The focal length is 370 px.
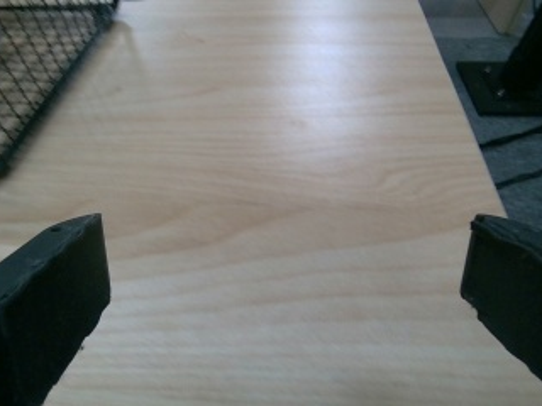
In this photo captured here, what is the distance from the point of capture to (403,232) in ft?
0.545

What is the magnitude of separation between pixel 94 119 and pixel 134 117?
0.026 m

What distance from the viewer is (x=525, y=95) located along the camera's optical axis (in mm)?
1321

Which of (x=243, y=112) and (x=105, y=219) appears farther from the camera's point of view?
(x=243, y=112)

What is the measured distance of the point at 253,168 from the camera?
194mm

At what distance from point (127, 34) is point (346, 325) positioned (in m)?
0.275

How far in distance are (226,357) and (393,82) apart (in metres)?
0.192

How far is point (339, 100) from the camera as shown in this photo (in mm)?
226

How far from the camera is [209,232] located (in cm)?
16.9

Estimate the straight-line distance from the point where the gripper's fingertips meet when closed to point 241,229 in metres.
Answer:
0.060

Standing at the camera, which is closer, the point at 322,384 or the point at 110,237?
the point at 322,384

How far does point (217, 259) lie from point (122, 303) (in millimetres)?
43

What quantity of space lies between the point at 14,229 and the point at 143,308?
0.084m

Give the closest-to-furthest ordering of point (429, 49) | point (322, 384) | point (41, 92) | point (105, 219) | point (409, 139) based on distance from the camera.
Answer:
point (322, 384), point (105, 219), point (409, 139), point (41, 92), point (429, 49)

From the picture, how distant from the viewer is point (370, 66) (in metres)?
0.247

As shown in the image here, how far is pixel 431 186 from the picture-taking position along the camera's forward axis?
7.16 inches

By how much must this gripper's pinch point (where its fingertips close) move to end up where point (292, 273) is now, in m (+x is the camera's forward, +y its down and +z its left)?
(0.043, 0.023, -0.005)

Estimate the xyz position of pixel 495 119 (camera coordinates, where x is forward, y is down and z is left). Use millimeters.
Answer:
(1270, -283, -754)

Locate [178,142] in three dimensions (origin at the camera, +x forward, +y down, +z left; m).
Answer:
(0.208, -0.034, 0.053)

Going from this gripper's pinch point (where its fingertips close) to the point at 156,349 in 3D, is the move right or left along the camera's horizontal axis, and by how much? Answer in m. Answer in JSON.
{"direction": "left", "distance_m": 0.047}

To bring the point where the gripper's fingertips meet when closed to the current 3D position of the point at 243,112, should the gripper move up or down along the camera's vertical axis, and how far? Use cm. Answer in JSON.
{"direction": "up", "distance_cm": 6.1}

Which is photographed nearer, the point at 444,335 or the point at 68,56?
the point at 444,335

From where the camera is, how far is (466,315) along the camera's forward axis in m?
0.142

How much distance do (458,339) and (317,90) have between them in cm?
16.0

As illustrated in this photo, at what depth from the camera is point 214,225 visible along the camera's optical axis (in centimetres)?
17.1

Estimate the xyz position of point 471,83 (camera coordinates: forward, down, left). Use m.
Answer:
(1.365, -0.434, -0.727)

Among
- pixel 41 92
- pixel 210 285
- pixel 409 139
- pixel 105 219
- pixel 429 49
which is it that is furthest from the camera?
pixel 429 49
